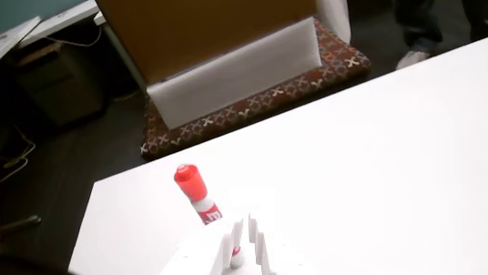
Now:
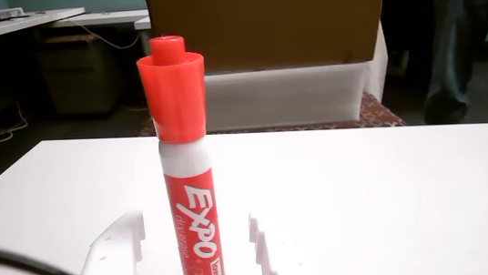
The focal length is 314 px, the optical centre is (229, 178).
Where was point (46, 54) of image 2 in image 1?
[25, 75]
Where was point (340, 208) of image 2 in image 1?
[296, 173]
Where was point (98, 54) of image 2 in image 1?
[71, 58]
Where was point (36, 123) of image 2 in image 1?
[43, 142]
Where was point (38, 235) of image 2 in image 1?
[133, 243]
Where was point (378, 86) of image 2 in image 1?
[341, 7]
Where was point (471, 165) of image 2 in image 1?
[376, 115]
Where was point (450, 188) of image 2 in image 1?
[361, 138]
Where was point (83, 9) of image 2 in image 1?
[38, 18]
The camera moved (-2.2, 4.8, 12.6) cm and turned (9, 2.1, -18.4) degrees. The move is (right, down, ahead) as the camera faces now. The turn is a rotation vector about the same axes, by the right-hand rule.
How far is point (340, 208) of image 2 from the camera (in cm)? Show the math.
In image 1: (296, 173)
Lens distortion: small
Without the rotation = (296, 173) rotated by (-9, -2.1, 18.4) degrees = (275, 242)
Disparity in x = 275 - 340 = -65 px
Pixels from centre = 275 - 229 = 46 px
Depth = (focal length * move right - pixels from centre * move ahead) / disparity = (314 * (-2.2) - 46 * 12.6) / (-65) = (-690.8 - 579.6) / (-65) = -1270.4 / (-65) = 19.5 cm
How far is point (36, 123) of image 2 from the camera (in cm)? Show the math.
In image 1: (43, 142)
Lens distortion: small
Without the rotation = (43, 142) rotated by (-9, -2.1, 18.4) degrees = (45, 132)
Disparity in x = 45 - 36 = 9 px, too small to triangulate
Depth: about 232.8 cm
